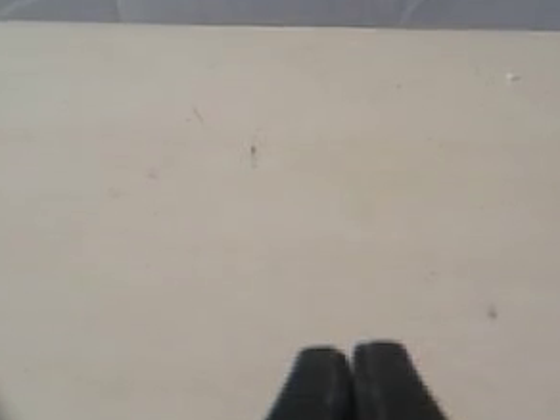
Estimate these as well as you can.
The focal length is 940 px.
Pick the farther one: the point at [146, 119] or the point at [20, 355].
=> The point at [146, 119].
Compute the depth of the point at [499, 83] in camera coordinates.
=> Approximately 60.1 cm.
Looking at this photo, what's the depth of the point at [6, 190]?
=> Approximately 51.0 cm.
what depth is the point at [186, 129] at
=> Approximately 56.3 cm.
From the camera, how far is the point at [125, 121]?
=> Approximately 57.3 cm.
If I'm looking through this camera, how far away is the point at [238, 167]?
=> Approximately 52.3 cm.
Q: distance between the point at [6, 190] and the point at [499, 83]?
=> Approximately 30.8 cm.
